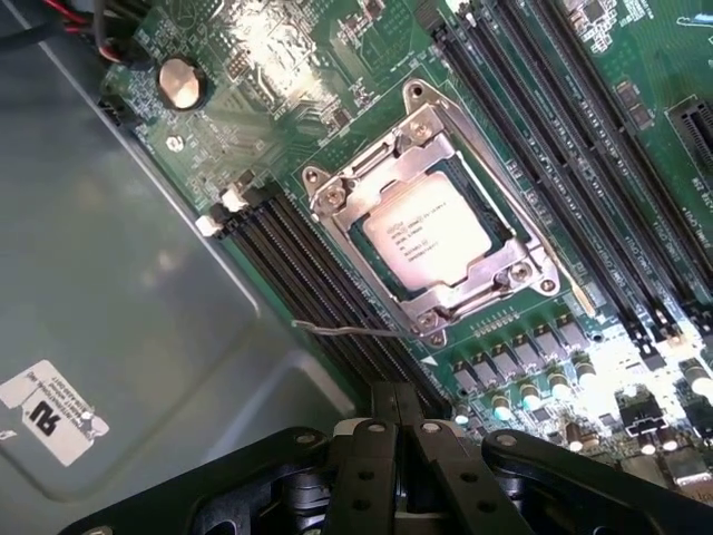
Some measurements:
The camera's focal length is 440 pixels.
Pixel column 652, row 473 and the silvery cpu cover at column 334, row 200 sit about 7.2 inches from each other.
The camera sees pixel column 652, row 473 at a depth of 7.5 inches.
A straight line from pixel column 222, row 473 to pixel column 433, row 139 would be 5.1 inches long.
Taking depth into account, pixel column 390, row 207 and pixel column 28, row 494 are 5.8 inches apart.
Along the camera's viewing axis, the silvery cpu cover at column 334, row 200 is 7.4 inches out.
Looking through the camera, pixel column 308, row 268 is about 8.0 inches away.
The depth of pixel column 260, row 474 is 3.5 inches.
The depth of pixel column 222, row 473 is 3.5 inches.
